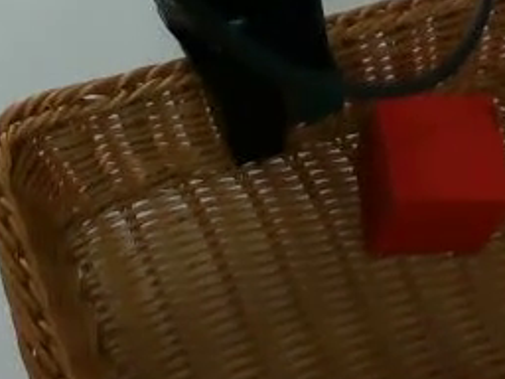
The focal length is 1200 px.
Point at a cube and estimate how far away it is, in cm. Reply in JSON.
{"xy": [431, 174], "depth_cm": 47.3}
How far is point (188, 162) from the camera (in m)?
0.520
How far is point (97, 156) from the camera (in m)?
0.498
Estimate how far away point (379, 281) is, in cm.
51.0
